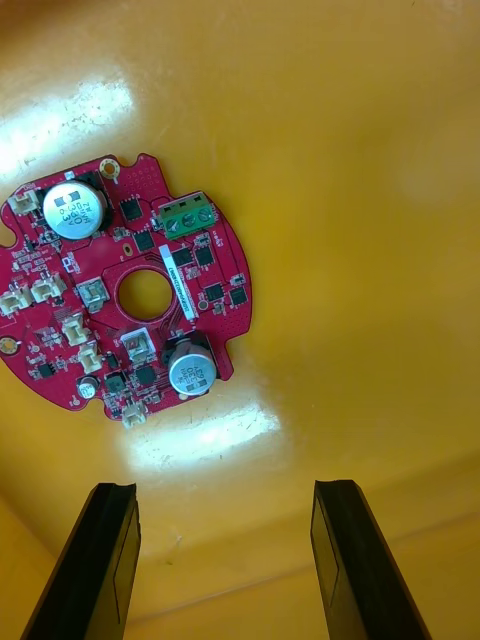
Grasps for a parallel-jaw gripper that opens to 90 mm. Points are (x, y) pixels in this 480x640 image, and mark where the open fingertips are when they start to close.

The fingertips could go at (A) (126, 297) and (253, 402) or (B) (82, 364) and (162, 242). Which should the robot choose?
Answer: A

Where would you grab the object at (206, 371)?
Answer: [[137, 366], [241, 350]]

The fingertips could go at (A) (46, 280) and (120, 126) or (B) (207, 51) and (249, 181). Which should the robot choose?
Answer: A

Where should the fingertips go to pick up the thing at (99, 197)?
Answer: [[54, 143], [111, 262]]

